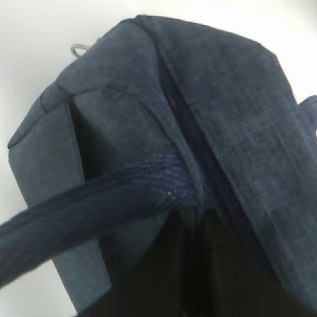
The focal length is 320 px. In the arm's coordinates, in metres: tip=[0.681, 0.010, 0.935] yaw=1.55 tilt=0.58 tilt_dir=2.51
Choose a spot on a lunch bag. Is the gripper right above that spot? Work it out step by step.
Lunch bag: pixel (240, 119)
Where the gripper would land: (120, 202)
Error right in the picture ≈ 0.015 m
Error up in the picture ≈ 0.043 m
Picture right, in the arm's axes = (cos(yaw), sin(yaw)) = (cos(1.55), sin(1.55)) = (0.021, 1.000)
Picture up, in the arm's axes = (-sin(yaw), cos(yaw)) = (-1.000, 0.021)
Move = error right × picture right + error up × picture up = 0.015 × (0.021, 1.000) + 0.043 × (-1.000, 0.021) = (-0.043, 0.016) m
Target = tip + move = (0.681, 0.010) + (-0.043, 0.016) = (0.638, 0.026) m
Distance to move = √((-0.043)² + 0.016²) = 0.046 m
Lined up (within 0.02 m)? 0.046 ≥ 0.02, so no
